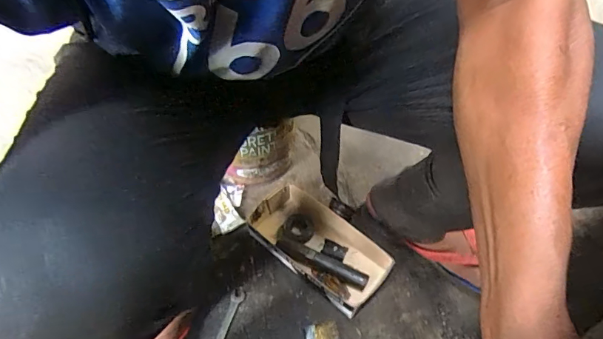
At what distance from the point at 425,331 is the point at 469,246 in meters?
0.151

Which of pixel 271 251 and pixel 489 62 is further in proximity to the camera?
pixel 271 251

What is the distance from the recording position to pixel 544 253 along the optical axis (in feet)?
0.748

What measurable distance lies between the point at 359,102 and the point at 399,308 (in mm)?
356

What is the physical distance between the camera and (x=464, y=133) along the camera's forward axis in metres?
0.299

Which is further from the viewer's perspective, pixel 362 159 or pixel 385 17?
pixel 362 159

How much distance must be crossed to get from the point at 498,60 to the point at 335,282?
0.447 meters

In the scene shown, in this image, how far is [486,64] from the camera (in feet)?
0.939

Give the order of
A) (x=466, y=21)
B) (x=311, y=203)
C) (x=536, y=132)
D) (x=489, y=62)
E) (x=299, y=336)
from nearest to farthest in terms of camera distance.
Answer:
1. (x=536, y=132)
2. (x=489, y=62)
3. (x=466, y=21)
4. (x=299, y=336)
5. (x=311, y=203)

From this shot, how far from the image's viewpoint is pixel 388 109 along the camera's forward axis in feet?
1.585

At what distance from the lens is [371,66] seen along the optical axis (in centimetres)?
46.6

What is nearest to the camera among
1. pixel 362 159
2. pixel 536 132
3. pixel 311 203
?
pixel 536 132

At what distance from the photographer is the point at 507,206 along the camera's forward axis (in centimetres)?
24.9

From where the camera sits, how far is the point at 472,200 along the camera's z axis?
28.7 centimetres

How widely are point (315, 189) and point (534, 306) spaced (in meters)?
0.584

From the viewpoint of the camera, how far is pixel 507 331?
219 millimetres

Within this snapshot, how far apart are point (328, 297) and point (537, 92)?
0.470 metres

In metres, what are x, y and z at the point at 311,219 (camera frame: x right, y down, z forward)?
(0.018, 0.087, 0.734)

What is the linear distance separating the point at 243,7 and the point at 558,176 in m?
0.214

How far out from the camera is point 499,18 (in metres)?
0.281

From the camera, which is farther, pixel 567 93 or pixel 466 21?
pixel 466 21

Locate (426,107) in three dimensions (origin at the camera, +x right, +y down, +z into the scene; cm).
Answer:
(13.6, -6.6, 46.9)

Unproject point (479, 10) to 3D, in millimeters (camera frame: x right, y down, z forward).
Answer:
(121, -106, 298)
